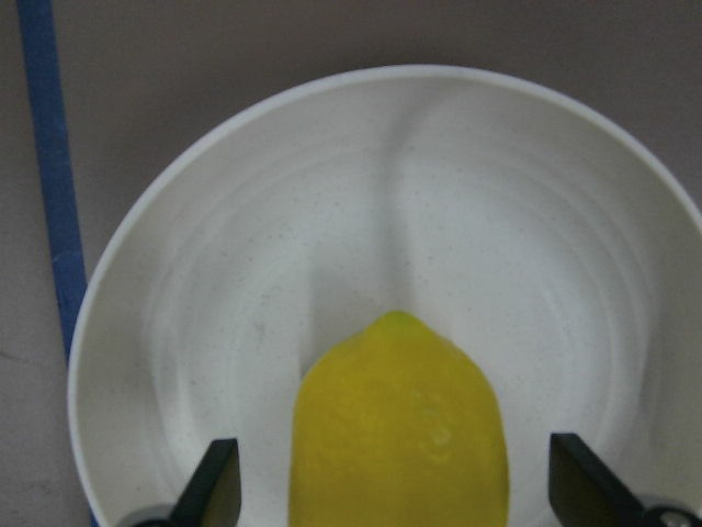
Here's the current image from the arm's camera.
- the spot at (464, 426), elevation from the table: 55 millimeters
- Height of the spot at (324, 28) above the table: 0 millimeters
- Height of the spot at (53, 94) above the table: 0 millimeters
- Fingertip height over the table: 17 millimeters
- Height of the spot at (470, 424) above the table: 54 millimeters
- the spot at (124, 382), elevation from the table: 16 millimeters
